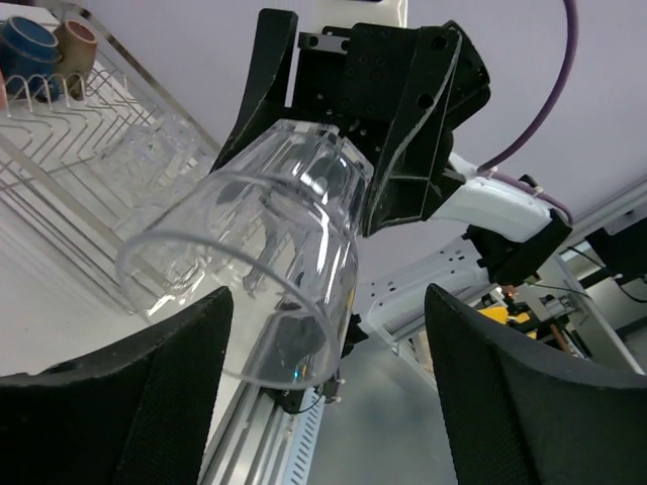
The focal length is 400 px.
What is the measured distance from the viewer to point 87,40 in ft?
1.786

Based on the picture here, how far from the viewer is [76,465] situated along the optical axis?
63 millimetres

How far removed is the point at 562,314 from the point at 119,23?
1.174 m

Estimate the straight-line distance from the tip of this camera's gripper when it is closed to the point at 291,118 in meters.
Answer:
0.124

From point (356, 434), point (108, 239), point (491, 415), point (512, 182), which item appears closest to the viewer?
point (491, 415)

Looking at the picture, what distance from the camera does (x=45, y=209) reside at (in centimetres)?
47.6

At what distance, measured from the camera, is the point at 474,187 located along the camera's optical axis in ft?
1.308

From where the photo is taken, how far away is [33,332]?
0.389 metres

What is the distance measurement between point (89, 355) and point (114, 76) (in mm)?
820

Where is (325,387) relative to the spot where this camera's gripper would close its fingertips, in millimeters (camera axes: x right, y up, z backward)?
(-5, -223, -518)

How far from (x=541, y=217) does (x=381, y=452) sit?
1.571 feet

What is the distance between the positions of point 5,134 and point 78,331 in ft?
0.915

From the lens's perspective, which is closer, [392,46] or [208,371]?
[208,371]

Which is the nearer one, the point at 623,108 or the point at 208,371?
the point at 208,371

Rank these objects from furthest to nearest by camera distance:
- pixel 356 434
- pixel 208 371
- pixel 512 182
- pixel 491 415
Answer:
pixel 356 434 → pixel 512 182 → pixel 208 371 → pixel 491 415

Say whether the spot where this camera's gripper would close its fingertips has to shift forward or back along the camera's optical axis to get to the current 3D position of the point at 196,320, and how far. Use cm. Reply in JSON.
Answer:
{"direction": "back", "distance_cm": 3.8}

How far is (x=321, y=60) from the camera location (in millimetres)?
238

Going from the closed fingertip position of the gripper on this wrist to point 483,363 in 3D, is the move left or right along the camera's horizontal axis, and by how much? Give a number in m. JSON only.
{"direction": "right", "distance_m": 0.037}

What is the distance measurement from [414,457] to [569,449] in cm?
79.7

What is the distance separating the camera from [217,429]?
18.84 inches

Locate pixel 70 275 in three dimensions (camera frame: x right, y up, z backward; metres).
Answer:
(-0.297, -0.036, -0.451)

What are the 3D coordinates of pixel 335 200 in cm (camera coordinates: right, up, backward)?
(0.2, 1.5, -13.8)

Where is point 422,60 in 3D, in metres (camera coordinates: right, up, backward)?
(0.046, 0.092, -0.197)

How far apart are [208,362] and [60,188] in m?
0.378

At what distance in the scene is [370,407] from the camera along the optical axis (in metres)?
0.737

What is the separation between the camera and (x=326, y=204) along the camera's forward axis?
0.433 ft

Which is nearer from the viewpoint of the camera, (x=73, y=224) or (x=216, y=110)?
(x=73, y=224)
